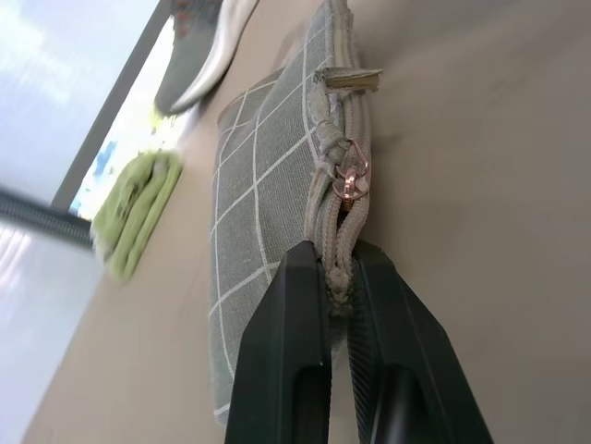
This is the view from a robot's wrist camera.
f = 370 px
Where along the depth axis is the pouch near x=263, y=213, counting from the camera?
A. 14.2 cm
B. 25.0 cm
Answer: A
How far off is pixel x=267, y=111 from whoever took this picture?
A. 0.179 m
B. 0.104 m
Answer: A
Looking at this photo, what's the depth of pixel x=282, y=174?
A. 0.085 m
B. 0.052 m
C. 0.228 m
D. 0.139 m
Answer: D
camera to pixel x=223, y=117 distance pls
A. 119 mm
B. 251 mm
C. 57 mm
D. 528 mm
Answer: B
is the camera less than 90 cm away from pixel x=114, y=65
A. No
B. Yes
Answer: B
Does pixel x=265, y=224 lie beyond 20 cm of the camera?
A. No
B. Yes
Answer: A
